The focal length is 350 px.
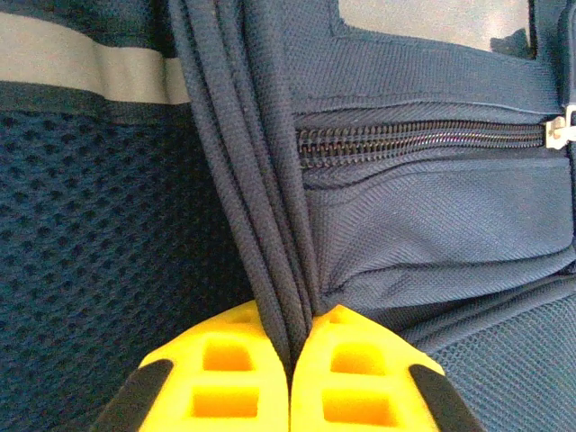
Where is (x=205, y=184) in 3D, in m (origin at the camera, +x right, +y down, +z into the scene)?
(-0.023, -0.009, 0.102)

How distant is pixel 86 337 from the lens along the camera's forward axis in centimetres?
8.9

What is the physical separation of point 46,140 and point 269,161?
0.178ft

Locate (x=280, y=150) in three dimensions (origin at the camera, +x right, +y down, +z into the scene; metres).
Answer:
(-0.001, -0.014, 0.074)

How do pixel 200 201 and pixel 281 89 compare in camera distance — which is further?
pixel 200 201

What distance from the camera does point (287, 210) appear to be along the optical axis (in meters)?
0.077

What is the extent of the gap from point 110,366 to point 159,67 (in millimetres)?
80

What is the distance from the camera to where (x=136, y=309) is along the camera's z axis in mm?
94

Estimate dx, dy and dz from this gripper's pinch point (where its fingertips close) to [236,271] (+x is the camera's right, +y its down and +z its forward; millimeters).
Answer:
(-17, -18, 14)

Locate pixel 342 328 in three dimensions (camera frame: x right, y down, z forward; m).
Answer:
(0.012, 0.024, 0.076)

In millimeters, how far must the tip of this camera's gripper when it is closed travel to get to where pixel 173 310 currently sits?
35

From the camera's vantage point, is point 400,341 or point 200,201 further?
point 200,201

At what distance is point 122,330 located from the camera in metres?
0.093

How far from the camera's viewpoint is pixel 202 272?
0.335 ft

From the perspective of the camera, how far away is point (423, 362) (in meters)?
0.064

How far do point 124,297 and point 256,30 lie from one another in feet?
0.239

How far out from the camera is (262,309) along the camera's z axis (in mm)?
72

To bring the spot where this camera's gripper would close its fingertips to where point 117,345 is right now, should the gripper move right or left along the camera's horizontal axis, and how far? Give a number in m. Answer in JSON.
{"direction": "left", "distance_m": 0.046}

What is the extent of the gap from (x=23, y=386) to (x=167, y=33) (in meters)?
0.094

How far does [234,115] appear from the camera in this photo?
6.8 centimetres

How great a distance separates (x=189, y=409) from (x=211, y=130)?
1.95 inches

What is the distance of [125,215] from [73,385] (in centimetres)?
4.4

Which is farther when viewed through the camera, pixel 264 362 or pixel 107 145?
pixel 107 145

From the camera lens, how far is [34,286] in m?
0.082
